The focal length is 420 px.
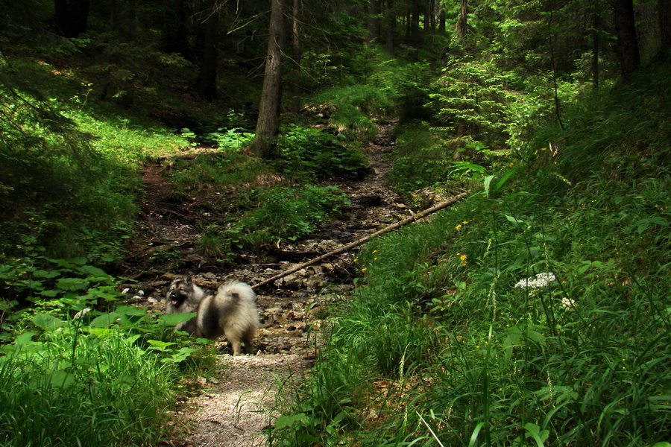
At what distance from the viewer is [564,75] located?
10336 millimetres

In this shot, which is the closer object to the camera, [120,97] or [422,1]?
[120,97]

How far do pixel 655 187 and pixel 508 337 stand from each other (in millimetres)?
2672

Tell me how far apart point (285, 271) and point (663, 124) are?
200 inches

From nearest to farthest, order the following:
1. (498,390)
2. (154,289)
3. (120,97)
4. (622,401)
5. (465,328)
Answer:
(622,401)
(498,390)
(465,328)
(154,289)
(120,97)

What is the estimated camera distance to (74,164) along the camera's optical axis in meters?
6.43

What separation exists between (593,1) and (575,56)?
2286mm

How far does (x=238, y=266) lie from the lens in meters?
7.17

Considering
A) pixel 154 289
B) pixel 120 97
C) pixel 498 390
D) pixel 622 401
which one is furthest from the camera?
pixel 120 97

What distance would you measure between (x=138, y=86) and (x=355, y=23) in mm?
13675

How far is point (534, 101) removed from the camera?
29.9ft

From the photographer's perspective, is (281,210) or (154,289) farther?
(281,210)

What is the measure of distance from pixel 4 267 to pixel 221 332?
234 centimetres

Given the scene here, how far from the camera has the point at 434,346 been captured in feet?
10.4

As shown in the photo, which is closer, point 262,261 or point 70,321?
point 70,321

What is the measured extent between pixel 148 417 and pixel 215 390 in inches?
30.9

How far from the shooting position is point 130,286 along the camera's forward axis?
19.7 ft

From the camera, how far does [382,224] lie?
8.59 meters

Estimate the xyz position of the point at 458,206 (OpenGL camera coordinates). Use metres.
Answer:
(1.77, 0.24, -6.03)

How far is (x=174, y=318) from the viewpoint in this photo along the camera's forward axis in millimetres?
3607

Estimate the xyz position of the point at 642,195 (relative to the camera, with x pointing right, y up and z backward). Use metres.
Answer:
(2.74, 0.25, -3.74)

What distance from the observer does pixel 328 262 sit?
703 cm

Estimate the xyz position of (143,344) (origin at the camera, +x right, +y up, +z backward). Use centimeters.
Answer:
(-161, -102, -351)
